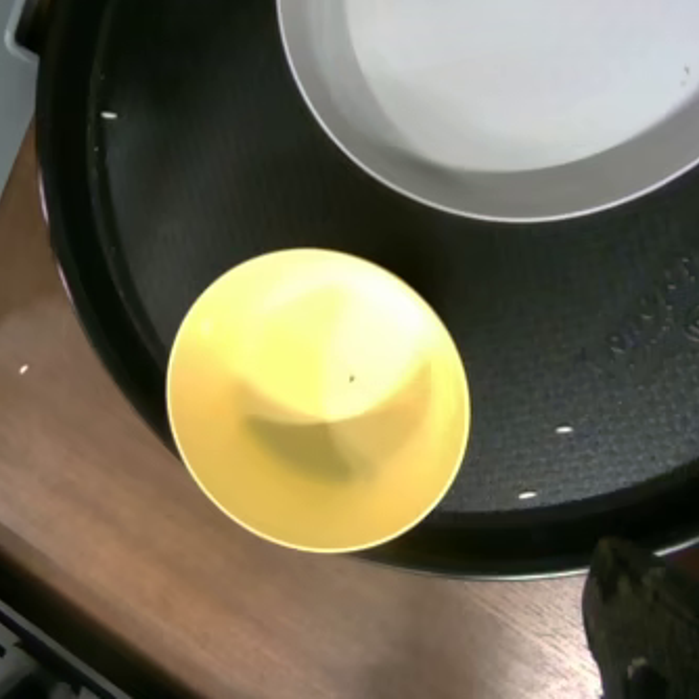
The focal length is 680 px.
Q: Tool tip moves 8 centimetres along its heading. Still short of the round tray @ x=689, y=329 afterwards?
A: Yes
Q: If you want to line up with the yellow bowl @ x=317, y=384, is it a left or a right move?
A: right
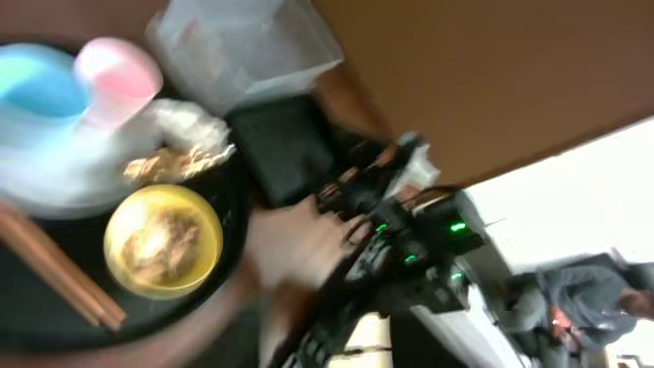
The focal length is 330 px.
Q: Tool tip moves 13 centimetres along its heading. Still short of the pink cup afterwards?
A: Yes
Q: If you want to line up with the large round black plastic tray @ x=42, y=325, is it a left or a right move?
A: left
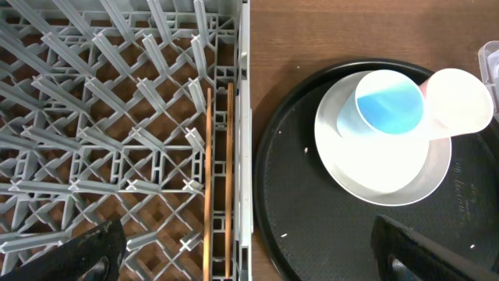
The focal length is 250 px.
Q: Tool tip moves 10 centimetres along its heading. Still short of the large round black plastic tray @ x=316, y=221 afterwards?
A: Yes
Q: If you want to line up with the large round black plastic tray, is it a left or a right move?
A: right
